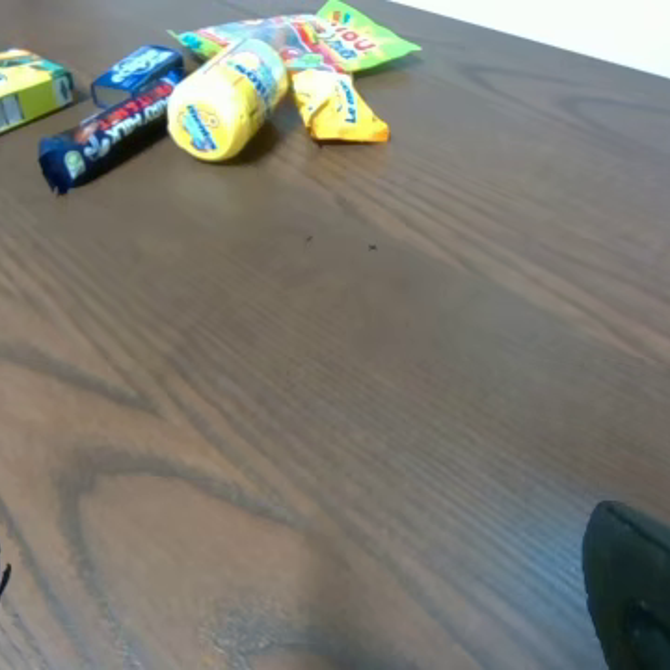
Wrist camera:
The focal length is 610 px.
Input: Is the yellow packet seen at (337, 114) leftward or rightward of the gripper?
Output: right
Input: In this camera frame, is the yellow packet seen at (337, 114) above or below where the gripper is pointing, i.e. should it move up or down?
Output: up
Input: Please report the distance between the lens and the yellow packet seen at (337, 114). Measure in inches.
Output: 16.7
